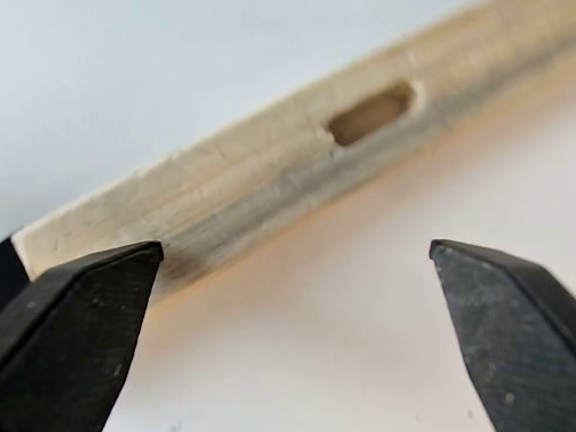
How far into the scene is the surface at <504, 20>, counting from the camera (centimetres)? Leave out the unit.
=> 11.5
Work out which of the loose pale wooden leg at <337, 153> and the surface at <494, 282> is closer to the camera.
=> surface at <494, 282>
I'm checking: the surface at <473, 34> further than 20 cm from the camera?
=> No.
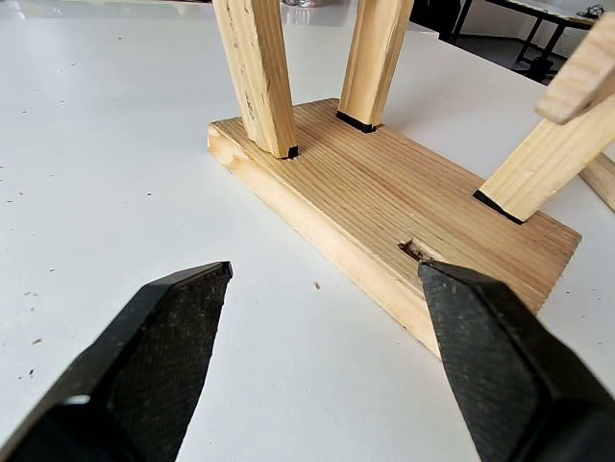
How far into the scene is the upright legs at <258, 67>, counting from the camera (centimetres)? Leave out the unit.
=> 17.4
Work out which of the surface at <598, 324> and the surface at <175, 355> is closer to the camera.
=> surface at <175, 355>
I'm checking: the surface at <526, 221> further than 9.7 cm from the camera?
=> Yes.
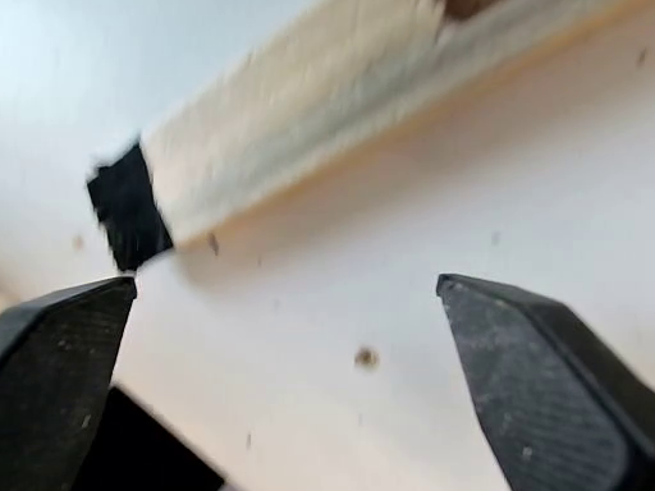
How far into the scene is the surface at <491, 304>, counting from the camera (centimetres)? Leave out the unit.
=> 7.7
Work out which of the surface at <142, 188> and the surface at <60, 327> is closer to the camera.
=> surface at <60, 327>
I'm checking: the surface at <482, 349> further than 20 cm from the camera?
=> No.
